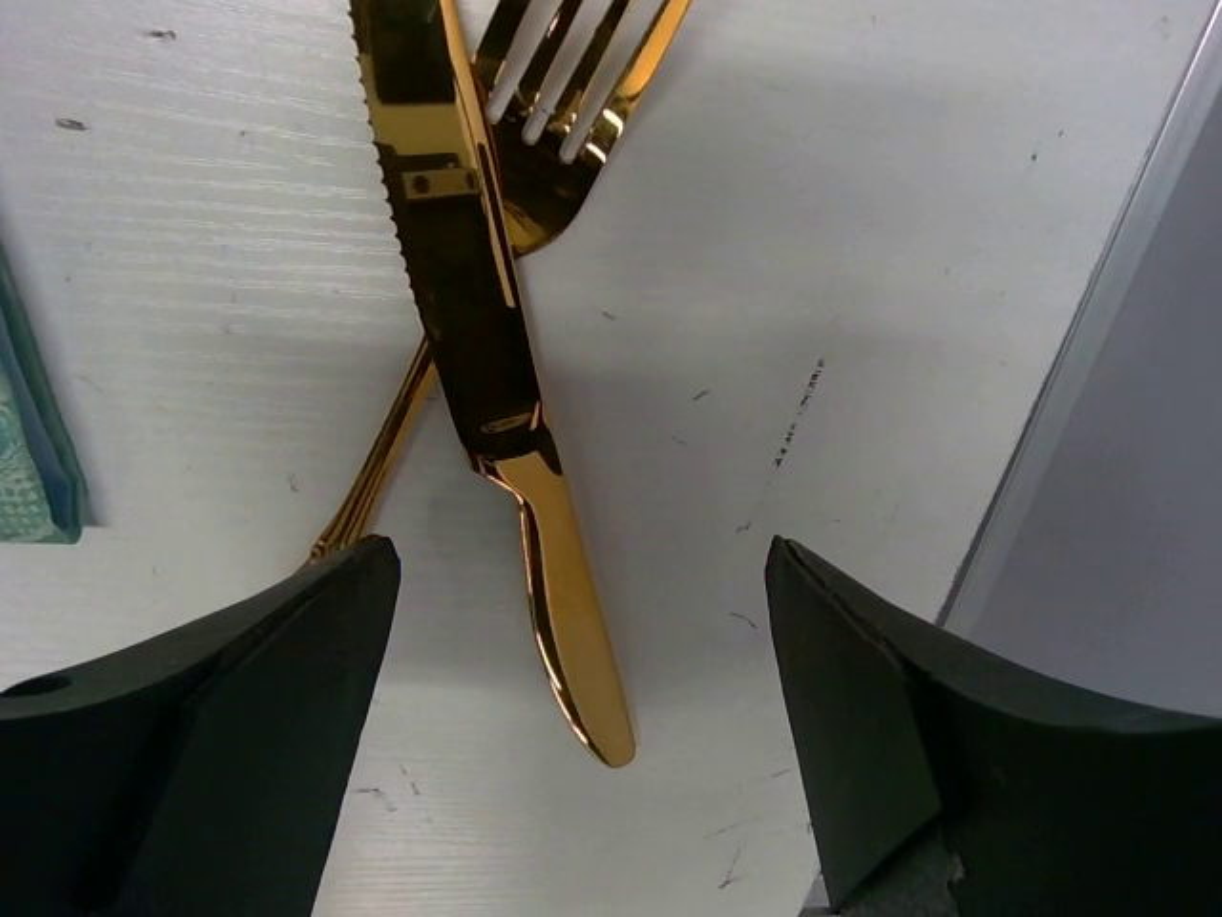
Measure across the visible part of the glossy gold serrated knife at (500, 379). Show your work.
True size: about 1.8 cm
Opposite edges: (445, 393), (534, 371)
Size in pixels = sqrt((534 - 445)^2 + (393 - 371)^2) = 92 px
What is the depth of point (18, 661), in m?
0.176
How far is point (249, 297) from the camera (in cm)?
13.8
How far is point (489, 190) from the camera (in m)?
0.128
